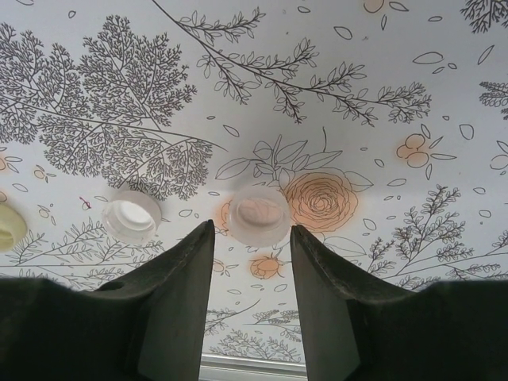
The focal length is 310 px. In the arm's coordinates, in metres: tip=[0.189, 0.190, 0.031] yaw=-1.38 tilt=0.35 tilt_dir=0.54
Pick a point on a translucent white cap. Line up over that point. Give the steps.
Translucent white cap: pixel (259, 215)
Going straight down, the gripper lands at: (257, 203)
Offset right in the image ≈ 0.002 m
Offset up in the image ≈ -0.007 m
Image right, in the arm's axes = (cos(yaw), sin(yaw)) = (cos(-1.38), sin(-1.38)) = (0.190, -0.982)
Image up, in the arm's axes = (-sin(yaw), cos(yaw)) = (0.982, 0.190)
Move = offset right * image right + offset up * image up = 0.002 * (0.190, -0.982) + (-0.007) * (0.982, 0.190) = (-0.006, -0.003) m
Goal = tip + move = (0.189, 0.190) + (-0.006, -0.003) = (0.183, 0.187) m
Length of the move = sqrt((-0.006)^2 + (-0.003)^2) = 0.007 m
Lined up before the move (within 0.02 m)? 0.007 < 0.02, so yes
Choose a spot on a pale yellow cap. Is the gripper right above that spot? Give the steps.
Pale yellow cap: pixel (9, 226)
Going straight down, the gripper lands at: (257, 203)
Offset right in the image ≈ -0.153 m
Offset up in the image ≈ -0.024 m
Image right, in the arm's axes = (cos(yaw), sin(yaw)) = (cos(-1.38), sin(-1.38)) = (0.190, -0.982)
Image up, in the arm's axes = (-sin(yaw), cos(yaw)) = (0.982, 0.190)
Move = offset right * image right + offset up * image up = -0.153 * (0.190, -0.982) + (-0.024) * (0.982, 0.190) = (-0.053, 0.146) m
Goal = tip + move = (0.189, 0.190) + (-0.053, 0.146) = (0.136, 0.336) m
Length of the move = sqrt((-0.053)^2 + 0.146^2) = 0.155 m
Lined up (within 0.02 m)? 0.155 >= 0.02, so no
